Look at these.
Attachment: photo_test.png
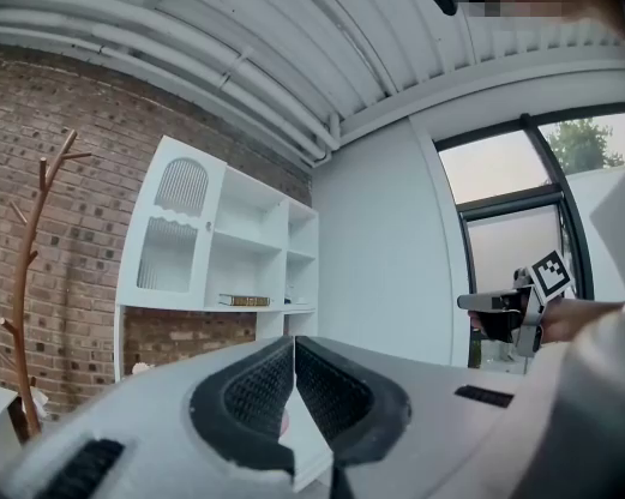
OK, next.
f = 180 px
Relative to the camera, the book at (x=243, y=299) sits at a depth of 31 inches.
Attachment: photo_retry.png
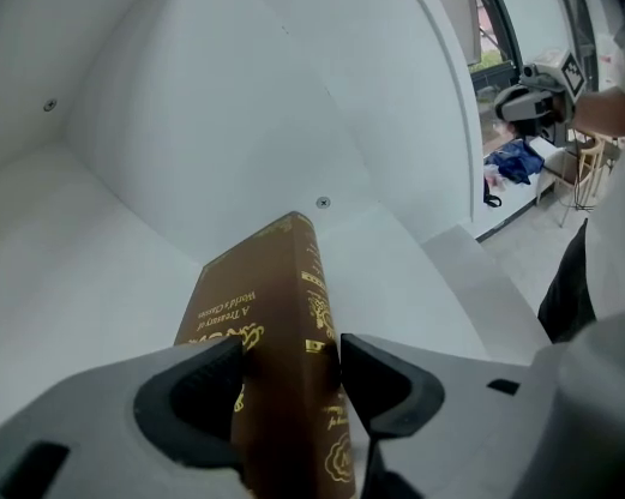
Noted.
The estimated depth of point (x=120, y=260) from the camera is 4 inches.
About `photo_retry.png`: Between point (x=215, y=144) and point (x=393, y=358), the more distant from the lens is point (x=215, y=144).
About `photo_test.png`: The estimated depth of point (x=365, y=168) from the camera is 58 inches.
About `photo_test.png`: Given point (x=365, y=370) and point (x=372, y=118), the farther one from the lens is point (x=372, y=118).
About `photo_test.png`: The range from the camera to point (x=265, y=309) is 32 inches.
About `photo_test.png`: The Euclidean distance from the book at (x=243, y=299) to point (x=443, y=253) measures 45 inches.
